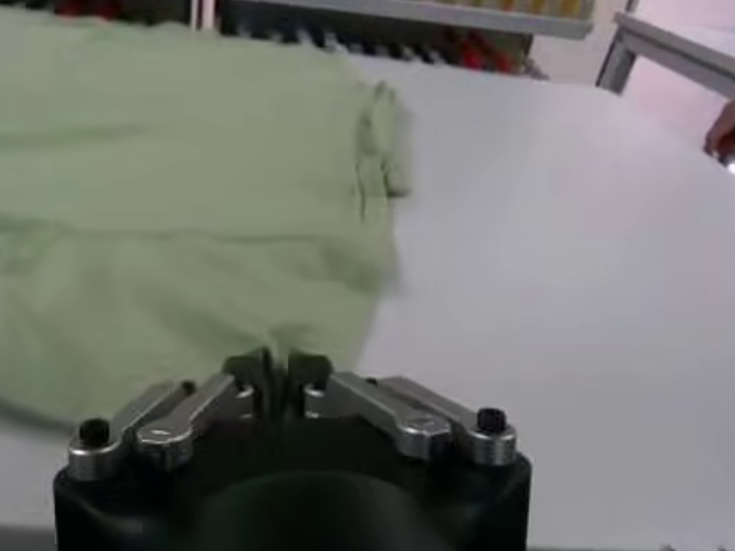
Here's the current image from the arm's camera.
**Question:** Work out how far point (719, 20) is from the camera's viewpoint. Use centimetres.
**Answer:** 228.1 centimetres.

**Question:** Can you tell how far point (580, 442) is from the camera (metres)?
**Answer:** 0.251 metres.

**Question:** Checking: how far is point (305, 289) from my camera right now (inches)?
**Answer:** 11.7 inches.

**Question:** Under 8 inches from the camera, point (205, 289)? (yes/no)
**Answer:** No.

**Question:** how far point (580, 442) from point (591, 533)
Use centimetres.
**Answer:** 4.3 centimetres.

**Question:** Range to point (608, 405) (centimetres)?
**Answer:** 27.3 centimetres.

